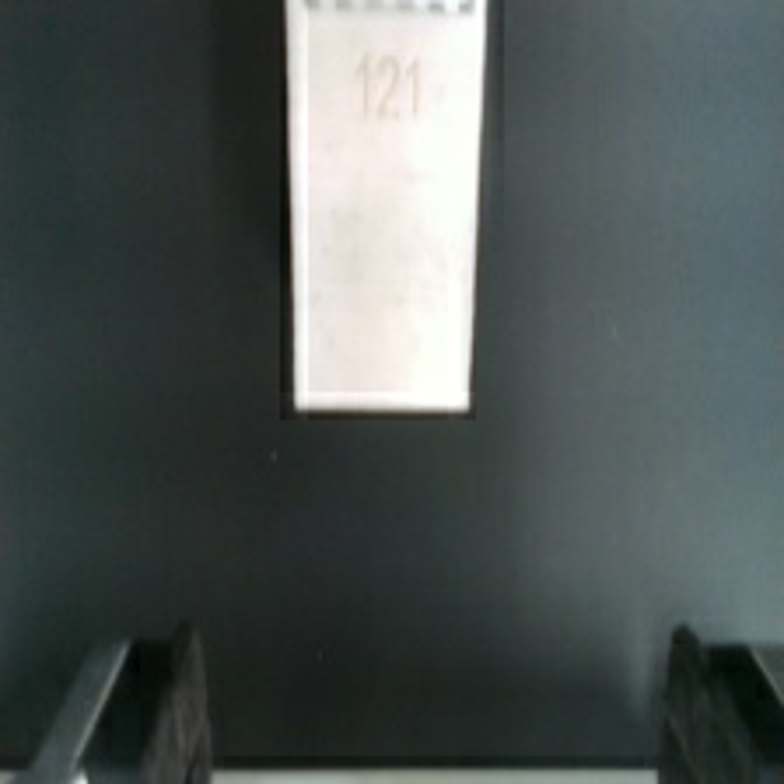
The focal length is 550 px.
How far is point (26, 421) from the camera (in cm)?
12.4
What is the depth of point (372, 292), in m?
0.091
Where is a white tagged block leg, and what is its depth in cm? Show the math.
Location: (386, 96)
Edges: (295, 206), (477, 206)
Span in pixels = 477 - 295 = 182 px
Physical span ≈ 2.9 cm
Depth = focal length × physical span / span in pixels = 550 × 2.9 / 182 = 8.8 cm
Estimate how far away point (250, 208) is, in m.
0.119
